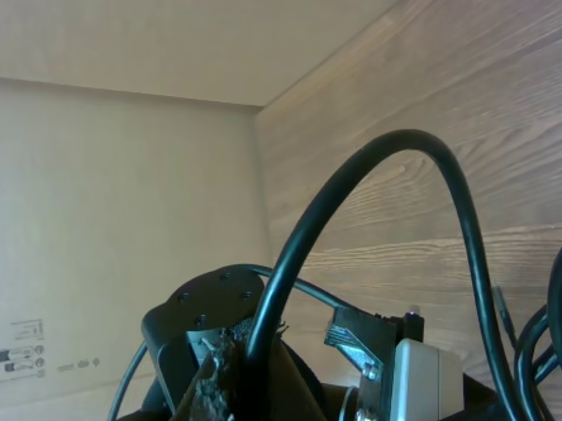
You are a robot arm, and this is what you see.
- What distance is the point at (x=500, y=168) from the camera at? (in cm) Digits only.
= 53.4
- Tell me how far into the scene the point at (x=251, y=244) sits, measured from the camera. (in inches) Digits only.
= 41.3
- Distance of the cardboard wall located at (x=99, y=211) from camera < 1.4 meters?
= Yes.
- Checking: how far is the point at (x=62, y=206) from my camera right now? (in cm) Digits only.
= 82.8
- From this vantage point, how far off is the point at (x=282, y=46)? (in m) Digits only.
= 0.752
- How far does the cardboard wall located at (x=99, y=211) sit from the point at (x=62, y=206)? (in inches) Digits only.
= 2.9
